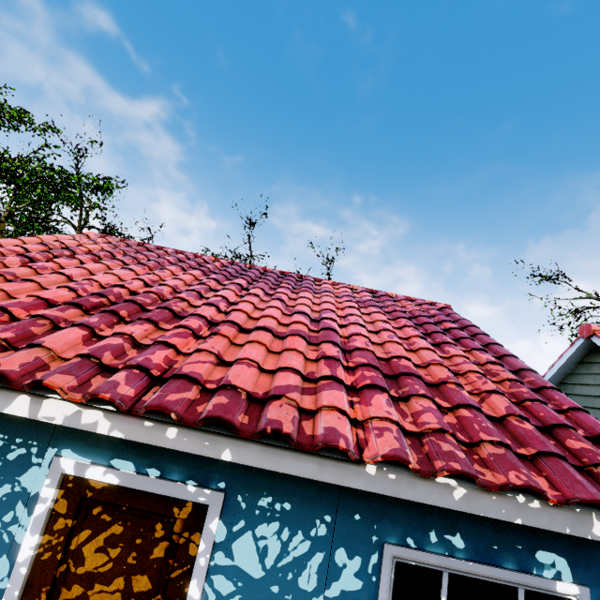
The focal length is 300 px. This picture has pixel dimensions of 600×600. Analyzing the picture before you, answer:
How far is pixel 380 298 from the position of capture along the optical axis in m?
7.92

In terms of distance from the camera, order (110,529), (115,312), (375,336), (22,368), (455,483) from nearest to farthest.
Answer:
(455,483)
(22,368)
(110,529)
(115,312)
(375,336)

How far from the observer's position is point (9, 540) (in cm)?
286

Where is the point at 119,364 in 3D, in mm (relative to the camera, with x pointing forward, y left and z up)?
(3107, 1869, -665)

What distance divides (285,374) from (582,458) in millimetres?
3111

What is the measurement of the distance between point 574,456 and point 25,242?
974 centimetres

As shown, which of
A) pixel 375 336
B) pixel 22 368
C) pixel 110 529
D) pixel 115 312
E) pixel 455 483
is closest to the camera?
pixel 455 483

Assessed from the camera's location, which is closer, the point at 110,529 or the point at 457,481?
the point at 457,481

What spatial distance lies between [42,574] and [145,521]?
0.98 metres

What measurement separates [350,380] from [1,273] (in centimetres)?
535

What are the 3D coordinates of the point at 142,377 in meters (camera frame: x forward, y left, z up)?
(2.89, 1.52, -0.75)

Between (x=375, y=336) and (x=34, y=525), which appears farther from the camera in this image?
(x=375, y=336)

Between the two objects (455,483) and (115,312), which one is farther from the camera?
(115,312)

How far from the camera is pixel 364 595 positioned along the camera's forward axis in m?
2.84

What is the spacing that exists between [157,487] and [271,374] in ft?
5.09

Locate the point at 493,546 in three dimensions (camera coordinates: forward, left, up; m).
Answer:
(2.97, -1.92, -2.44)

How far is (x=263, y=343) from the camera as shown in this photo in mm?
3965

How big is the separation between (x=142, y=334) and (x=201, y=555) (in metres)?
2.39

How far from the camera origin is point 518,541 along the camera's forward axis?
2.99 metres

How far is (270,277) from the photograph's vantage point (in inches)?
291

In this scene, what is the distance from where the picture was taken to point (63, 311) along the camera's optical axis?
3.77 metres

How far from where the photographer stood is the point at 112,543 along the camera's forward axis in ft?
9.57

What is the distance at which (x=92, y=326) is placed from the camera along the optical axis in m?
3.55
